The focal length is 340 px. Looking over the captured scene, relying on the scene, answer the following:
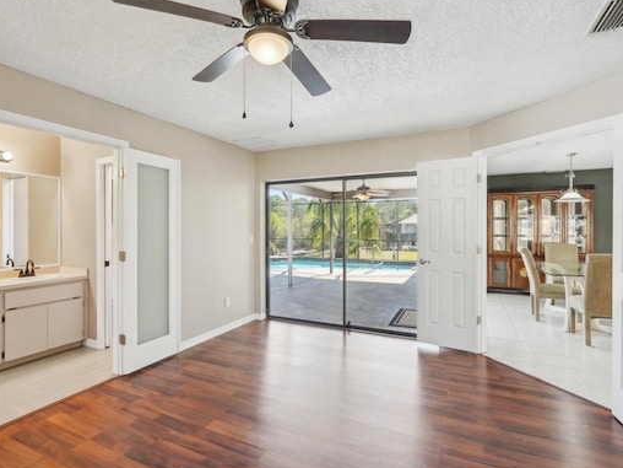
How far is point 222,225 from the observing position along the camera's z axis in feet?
15.1

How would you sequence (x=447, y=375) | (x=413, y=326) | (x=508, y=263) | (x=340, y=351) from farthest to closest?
1. (x=508, y=263)
2. (x=413, y=326)
3. (x=340, y=351)
4. (x=447, y=375)

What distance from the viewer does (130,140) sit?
3370 millimetres

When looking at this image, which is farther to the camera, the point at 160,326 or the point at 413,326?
the point at 413,326

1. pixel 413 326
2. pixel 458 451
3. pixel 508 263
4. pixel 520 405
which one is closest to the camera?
pixel 458 451

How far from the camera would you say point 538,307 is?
5089 millimetres

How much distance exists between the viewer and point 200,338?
167 inches

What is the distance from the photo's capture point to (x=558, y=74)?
8.32 ft

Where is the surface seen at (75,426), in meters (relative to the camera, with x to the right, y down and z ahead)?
(-1.67, 1.36, 2.47)

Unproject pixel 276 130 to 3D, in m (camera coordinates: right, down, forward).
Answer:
(-0.42, -1.22, 4.04)

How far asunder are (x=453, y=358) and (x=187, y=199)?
11.4 ft

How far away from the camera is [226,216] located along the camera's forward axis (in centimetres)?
468

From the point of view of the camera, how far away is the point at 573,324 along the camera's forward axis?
180 inches

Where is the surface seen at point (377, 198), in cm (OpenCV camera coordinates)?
(101, -56, 532)

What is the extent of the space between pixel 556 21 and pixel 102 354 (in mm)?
4861

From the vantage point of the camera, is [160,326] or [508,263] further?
[508,263]

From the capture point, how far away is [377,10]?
1793 mm

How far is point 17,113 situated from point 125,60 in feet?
3.10

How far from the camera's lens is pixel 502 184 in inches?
284

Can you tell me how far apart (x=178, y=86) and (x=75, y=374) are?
2860 millimetres

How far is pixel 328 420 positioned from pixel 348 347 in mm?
1567

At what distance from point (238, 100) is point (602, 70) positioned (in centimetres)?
284

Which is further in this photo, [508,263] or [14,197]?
[508,263]
